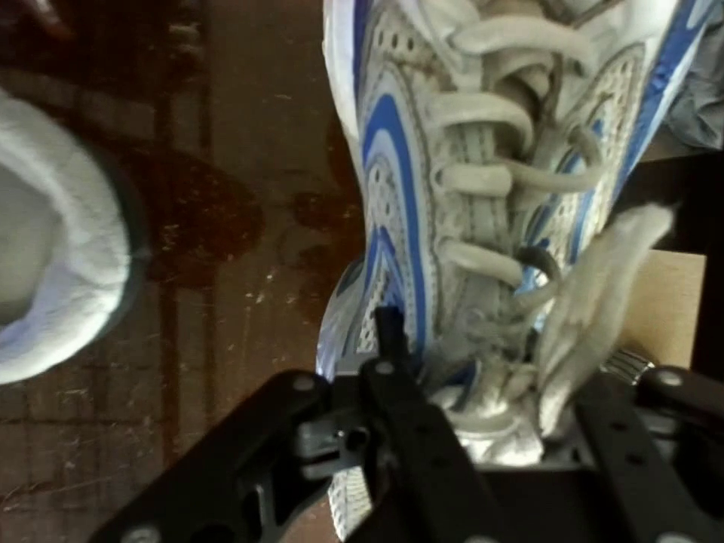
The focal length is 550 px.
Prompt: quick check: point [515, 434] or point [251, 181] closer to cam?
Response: Point [515, 434].

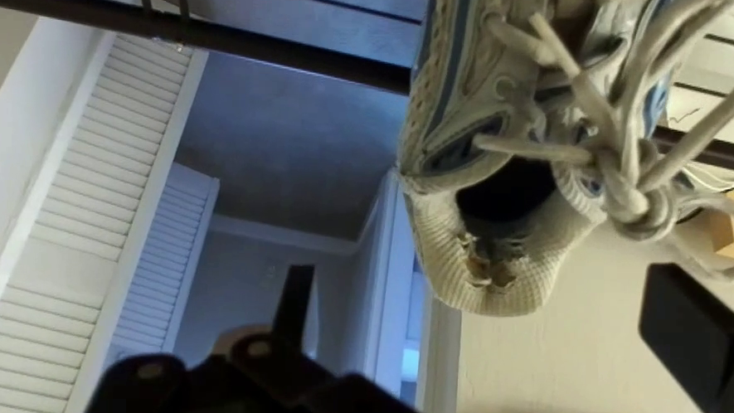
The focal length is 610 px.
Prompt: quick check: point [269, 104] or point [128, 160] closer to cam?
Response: Point [128, 160].

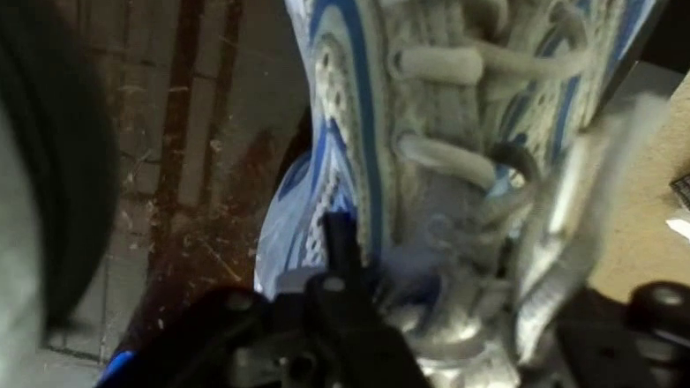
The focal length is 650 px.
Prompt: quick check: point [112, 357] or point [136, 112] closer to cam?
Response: Point [136, 112].

